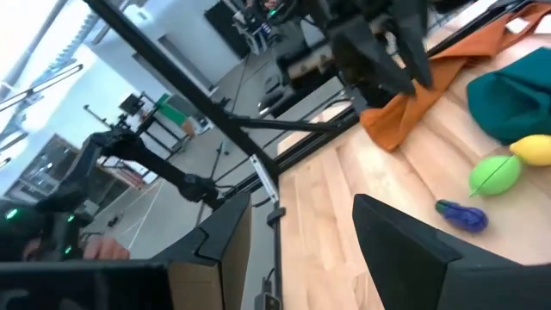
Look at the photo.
Can I get the width of the purple toy eggplant in mm? Format: JSON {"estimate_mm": 31}
Estimate the camera's range to the purple toy eggplant. I need it in mm. Format: JSON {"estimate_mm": 385}
what is distance of the yellow toy lemon at (530,147) to the camera
I need it in mm. Format: JSON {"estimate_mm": 384}
